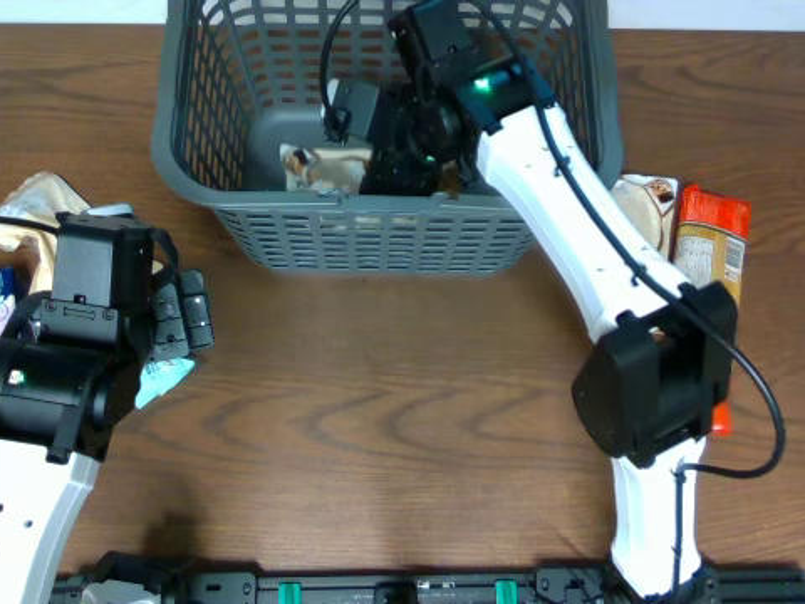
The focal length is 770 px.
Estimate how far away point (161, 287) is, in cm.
61.8
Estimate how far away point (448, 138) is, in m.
0.591
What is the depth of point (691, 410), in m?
0.538
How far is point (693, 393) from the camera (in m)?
0.535
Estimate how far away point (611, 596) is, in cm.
71.1
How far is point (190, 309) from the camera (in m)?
0.646
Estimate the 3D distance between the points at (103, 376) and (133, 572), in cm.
30.1
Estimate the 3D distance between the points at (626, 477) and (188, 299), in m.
0.382
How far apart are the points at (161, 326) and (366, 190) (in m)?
0.242
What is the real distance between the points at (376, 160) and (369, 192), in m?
0.032
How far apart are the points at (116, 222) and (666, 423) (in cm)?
40.2
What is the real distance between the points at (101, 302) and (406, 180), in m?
0.347
